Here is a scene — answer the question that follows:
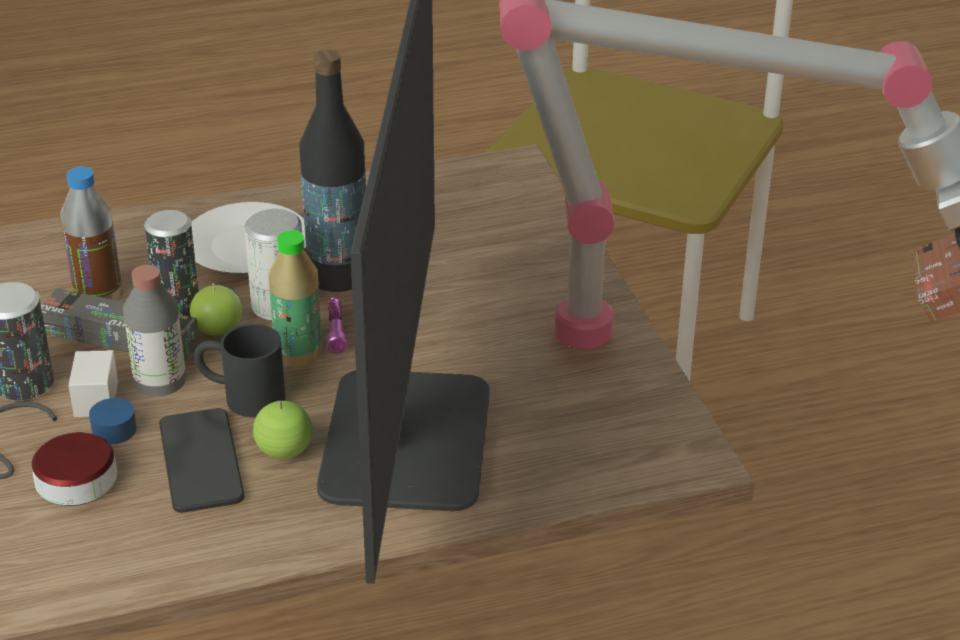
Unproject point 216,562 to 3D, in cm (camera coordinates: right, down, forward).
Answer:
(-26.3, 24.2, 173.4)

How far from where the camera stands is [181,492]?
180.4 centimetres

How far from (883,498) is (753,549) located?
0.274m

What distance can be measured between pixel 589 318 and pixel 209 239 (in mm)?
511

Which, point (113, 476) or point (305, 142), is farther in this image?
point (305, 142)

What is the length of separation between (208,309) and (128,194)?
6.106ft

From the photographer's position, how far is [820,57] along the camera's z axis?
1846mm

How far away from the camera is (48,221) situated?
7.309 feet

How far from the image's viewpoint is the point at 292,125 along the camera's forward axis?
4028 millimetres

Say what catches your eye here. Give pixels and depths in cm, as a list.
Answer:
- bottle (90, 238): 201.9 cm
- box (92, 380): 189.2 cm

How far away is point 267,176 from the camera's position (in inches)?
151.50

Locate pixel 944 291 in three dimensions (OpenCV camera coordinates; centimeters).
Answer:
(52.5, -3.2, 196.3)

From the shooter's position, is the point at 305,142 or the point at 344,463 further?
the point at 305,142

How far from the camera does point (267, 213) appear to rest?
2023 mm

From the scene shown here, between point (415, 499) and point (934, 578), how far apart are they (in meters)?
1.361

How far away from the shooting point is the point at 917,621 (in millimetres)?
2780

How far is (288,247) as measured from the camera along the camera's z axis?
6.251ft

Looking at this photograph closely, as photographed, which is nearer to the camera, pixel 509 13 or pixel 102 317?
pixel 509 13
